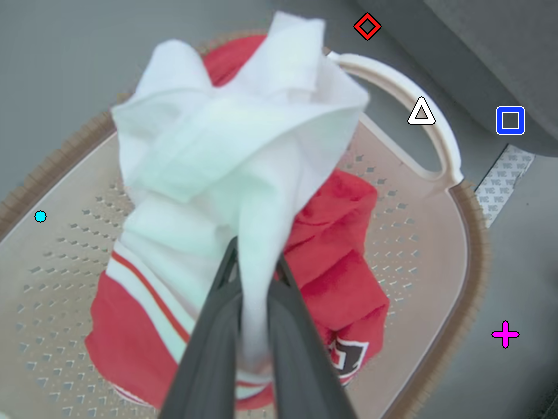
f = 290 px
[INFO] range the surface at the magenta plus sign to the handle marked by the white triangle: 347 mm
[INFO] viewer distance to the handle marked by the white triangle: 164 mm
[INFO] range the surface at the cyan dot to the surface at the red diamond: 410 mm
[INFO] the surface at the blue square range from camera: 296 mm
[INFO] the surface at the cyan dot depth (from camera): 158 mm
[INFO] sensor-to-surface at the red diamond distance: 374 mm
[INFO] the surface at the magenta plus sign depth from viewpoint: 359 mm
